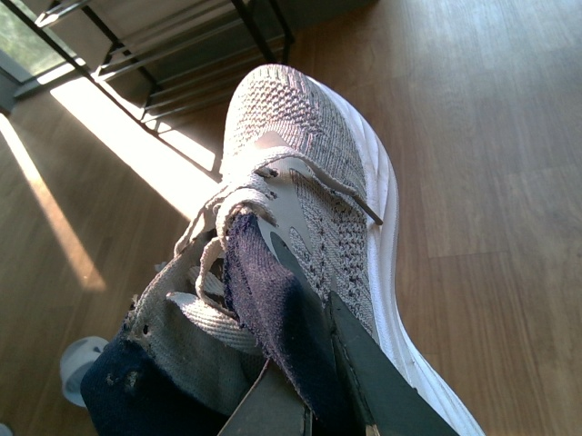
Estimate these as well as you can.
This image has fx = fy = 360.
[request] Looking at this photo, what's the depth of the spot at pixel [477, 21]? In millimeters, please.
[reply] Roughly 773 mm from the viewpoint.
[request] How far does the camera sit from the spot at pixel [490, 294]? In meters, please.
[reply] I'd estimate 0.517 m.
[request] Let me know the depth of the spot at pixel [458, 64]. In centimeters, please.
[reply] About 73.7 cm from the camera.
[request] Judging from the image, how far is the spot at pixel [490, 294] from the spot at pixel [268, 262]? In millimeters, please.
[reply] That's roughly 536 mm.
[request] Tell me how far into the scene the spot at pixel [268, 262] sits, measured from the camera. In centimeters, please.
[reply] The spot at pixel [268, 262] sits about 7.7 cm away.
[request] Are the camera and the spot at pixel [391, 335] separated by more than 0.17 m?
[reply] no
